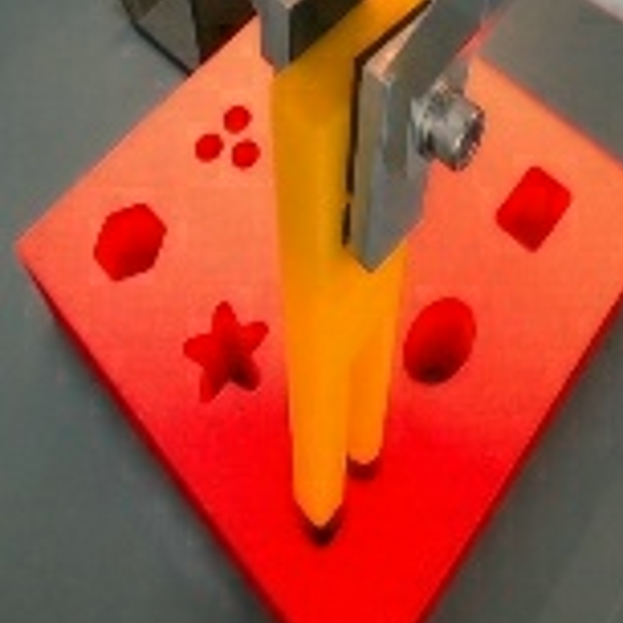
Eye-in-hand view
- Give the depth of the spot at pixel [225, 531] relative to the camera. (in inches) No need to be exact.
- That's 10 inches.
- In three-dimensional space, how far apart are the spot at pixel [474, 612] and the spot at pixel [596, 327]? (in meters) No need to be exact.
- Around 0.11 meters.
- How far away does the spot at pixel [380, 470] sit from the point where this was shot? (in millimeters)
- About 259 millimeters.
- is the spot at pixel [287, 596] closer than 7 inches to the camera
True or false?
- false
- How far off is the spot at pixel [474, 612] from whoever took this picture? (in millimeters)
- Close to 281 millimeters.
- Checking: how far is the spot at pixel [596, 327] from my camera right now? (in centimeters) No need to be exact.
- Close to 28 centimeters.
